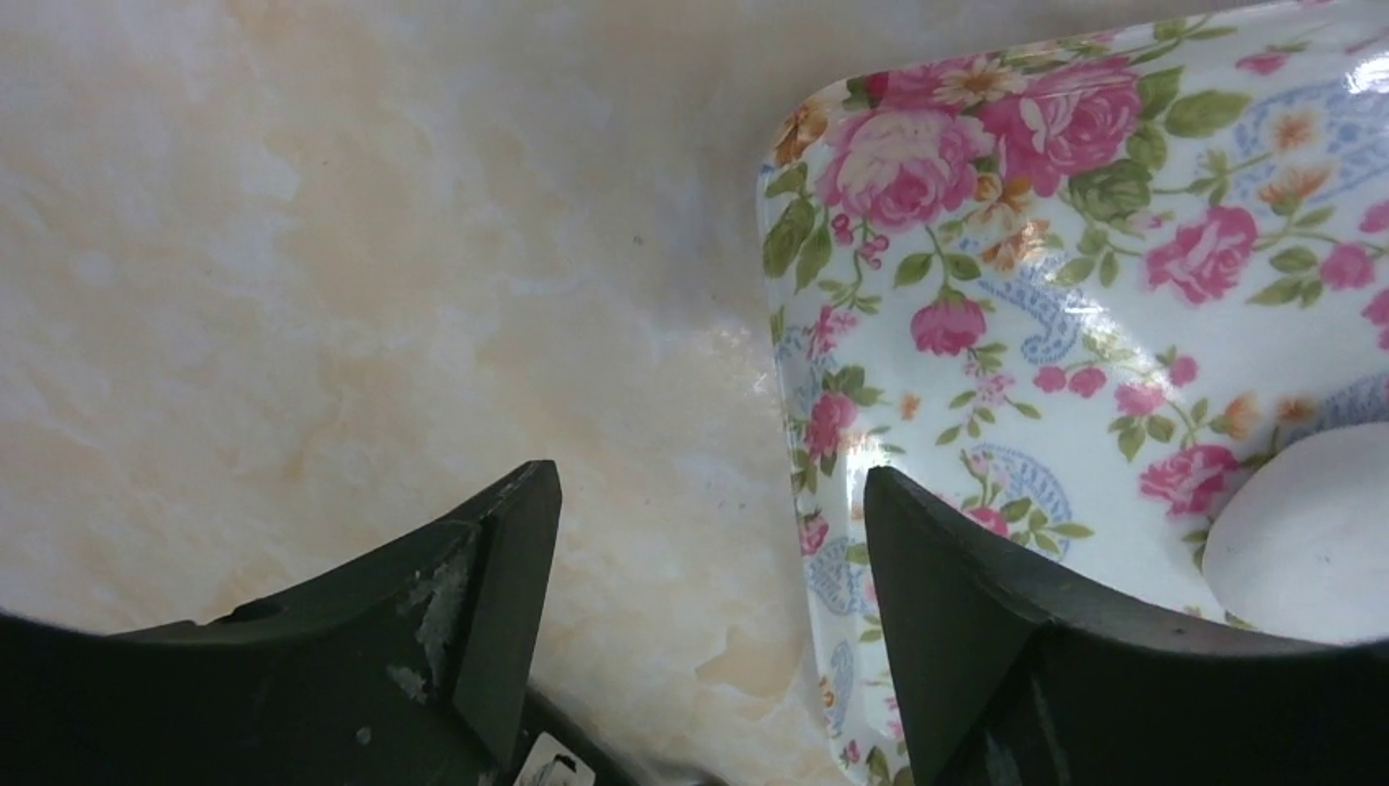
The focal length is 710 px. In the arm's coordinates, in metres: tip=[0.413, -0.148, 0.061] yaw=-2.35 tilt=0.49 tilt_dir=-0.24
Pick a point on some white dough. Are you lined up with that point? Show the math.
White dough: at (1299, 533)
Going straight down, the gripper lands at: (747, 400)
Gap right in the picture ≈ 0.119 m
Gap up in the picture ≈ -0.004 m
Picture right, in the arm's axes = (cos(yaw), sin(yaw)) = (cos(-2.35), sin(-2.35)) = (-0.703, -0.711)
Picture up, in the arm's axes = (-sin(yaw), cos(yaw)) = (0.711, -0.703)
Move = gap right * picture right + gap up * picture up = 0.119 * (-0.703, -0.711) + (-0.004) * (0.711, -0.703) = (-0.087, -0.082) m
New position = tip + move = (0.413, -0.148) + (-0.087, -0.082) = (0.326, -0.230) m
Length of the move = sqrt((-0.087)^2 + (-0.082)^2) = 0.120 m
Lined up (within 0.02 m)? 0.120 >= 0.02, so no
